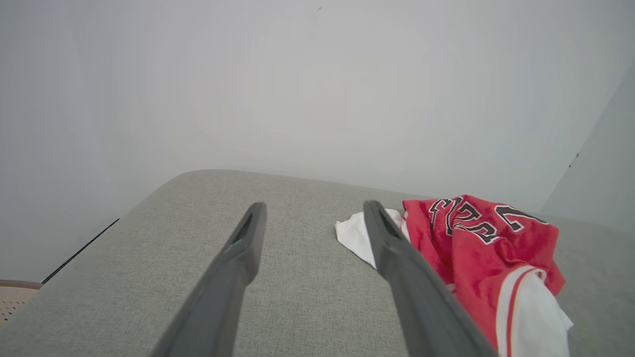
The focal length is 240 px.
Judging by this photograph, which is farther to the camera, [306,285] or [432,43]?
[432,43]

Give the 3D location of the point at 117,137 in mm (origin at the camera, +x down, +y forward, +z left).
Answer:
(-89, 629, 525)

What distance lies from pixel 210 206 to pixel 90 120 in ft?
1.646

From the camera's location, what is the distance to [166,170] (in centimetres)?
67.6

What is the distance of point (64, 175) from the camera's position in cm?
59.7

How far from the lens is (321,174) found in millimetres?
680

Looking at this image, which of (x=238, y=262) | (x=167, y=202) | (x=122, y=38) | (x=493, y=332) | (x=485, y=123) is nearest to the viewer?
(x=238, y=262)

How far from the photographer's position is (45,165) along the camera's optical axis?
548 millimetres

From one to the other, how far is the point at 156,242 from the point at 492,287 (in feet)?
1.291

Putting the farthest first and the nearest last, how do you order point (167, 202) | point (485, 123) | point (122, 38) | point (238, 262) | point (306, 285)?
point (485, 123) > point (122, 38) > point (167, 202) > point (306, 285) > point (238, 262)

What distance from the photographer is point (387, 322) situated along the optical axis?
0.820 ft

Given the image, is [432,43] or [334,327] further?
[432,43]

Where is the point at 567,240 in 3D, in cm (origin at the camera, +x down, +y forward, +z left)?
(12.0, 39.9, -43.5)

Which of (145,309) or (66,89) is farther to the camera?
(66,89)

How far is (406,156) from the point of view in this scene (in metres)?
0.661

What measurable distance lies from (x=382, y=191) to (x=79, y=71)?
2.477 ft

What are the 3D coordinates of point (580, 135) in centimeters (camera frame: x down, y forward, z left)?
(-10.1, 64.4, -74.0)

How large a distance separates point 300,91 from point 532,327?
0.550 m

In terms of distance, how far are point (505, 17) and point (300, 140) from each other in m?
0.543

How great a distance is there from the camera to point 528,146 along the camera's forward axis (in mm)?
654

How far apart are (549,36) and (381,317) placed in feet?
2.363

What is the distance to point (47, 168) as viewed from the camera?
55.4cm

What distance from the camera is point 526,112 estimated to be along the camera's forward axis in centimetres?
61.3
